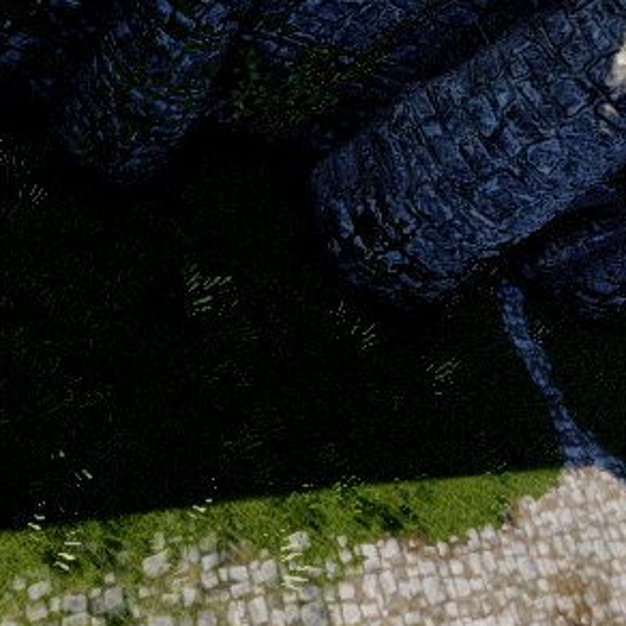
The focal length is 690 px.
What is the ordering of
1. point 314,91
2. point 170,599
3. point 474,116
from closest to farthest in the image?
point 170,599
point 474,116
point 314,91

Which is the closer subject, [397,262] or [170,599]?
[170,599]

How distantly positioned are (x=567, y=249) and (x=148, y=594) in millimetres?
14651

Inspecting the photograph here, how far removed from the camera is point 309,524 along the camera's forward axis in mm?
13117

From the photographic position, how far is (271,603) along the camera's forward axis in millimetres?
12123

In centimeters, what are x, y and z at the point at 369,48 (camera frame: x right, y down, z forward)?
(123, -573, 1439)

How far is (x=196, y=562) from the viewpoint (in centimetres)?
1149

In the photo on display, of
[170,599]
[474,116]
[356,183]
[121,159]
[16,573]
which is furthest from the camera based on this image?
[356,183]

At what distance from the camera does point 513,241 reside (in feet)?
51.3

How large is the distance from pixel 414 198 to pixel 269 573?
7.74m

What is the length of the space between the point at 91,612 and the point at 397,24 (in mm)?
11905

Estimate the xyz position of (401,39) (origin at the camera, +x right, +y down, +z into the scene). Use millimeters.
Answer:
(1925, -5960, 14568)

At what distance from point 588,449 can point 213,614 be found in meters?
11.9

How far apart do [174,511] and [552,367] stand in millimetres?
12625

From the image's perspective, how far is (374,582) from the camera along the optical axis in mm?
13546

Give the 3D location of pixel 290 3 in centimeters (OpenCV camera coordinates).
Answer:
(-39, -603, 1259)

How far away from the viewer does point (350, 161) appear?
54.0 ft

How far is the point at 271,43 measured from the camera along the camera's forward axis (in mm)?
13565

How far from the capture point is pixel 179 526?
430 inches

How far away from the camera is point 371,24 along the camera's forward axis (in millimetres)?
13864

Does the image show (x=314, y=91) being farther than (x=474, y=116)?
Yes

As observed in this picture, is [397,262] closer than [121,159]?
No

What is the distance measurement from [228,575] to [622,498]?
11749 mm
